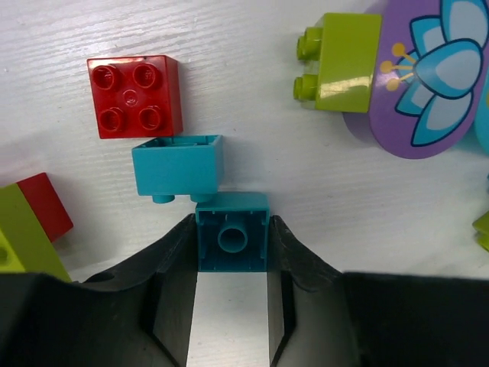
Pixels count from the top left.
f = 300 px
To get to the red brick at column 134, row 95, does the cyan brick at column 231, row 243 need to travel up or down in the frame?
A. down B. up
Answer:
B. up
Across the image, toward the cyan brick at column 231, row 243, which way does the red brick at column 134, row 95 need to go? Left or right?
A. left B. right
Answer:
B. right
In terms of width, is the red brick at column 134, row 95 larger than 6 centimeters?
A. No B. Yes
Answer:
A. No
